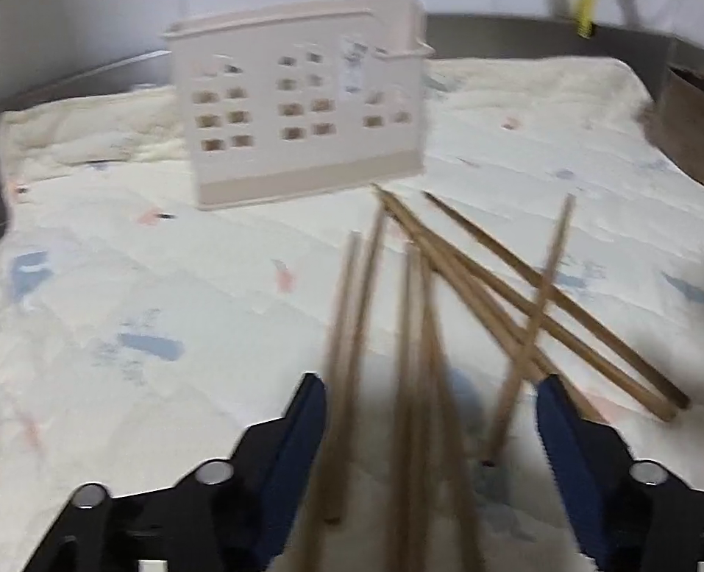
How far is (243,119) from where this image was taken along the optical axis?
306 millimetres

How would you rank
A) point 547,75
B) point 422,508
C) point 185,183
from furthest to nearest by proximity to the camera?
point 547,75 → point 185,183 → point 422,508

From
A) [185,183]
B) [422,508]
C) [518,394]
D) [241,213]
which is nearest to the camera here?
[422,508]

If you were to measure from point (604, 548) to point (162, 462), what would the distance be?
0.20m

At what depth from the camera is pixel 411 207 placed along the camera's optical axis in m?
0.34

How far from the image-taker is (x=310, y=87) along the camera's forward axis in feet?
0.97

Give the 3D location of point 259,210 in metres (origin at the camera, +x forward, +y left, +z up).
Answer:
(0.346, 0.073, 0.058)

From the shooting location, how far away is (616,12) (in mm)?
441

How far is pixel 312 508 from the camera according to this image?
0.18m

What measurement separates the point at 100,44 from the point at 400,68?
0.29 meters

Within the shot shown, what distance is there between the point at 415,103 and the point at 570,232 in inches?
6.11

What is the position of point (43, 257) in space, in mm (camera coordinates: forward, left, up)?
(303, 251, 19)

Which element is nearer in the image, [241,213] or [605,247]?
[605,247]

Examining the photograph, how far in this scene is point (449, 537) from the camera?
16.3 cm

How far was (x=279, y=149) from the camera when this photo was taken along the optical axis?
326 millimetres

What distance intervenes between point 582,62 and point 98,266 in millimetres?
553

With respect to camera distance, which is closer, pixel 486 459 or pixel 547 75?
pixel 486 459

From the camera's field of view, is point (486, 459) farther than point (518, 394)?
No

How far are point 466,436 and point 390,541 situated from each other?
0.06 meters

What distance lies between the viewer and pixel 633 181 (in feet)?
1.17

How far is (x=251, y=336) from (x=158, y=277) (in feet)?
0.30

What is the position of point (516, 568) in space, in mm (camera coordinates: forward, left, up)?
(148, -61, -115)

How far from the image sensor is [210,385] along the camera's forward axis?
0.23 m
